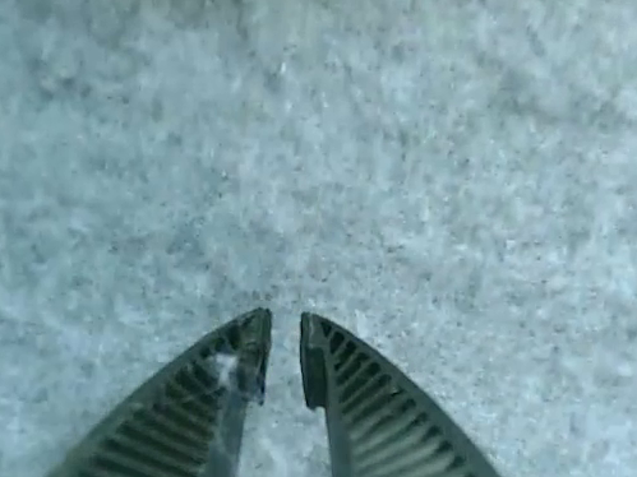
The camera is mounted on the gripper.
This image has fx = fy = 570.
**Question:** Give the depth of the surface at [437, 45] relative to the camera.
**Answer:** 6 in

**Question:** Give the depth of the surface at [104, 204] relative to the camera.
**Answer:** 5 in

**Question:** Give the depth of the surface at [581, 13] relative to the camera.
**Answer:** 6 in

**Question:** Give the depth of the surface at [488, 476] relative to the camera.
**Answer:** 3 in

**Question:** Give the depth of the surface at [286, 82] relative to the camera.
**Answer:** 5 in

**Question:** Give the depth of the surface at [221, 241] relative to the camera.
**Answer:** 5 in

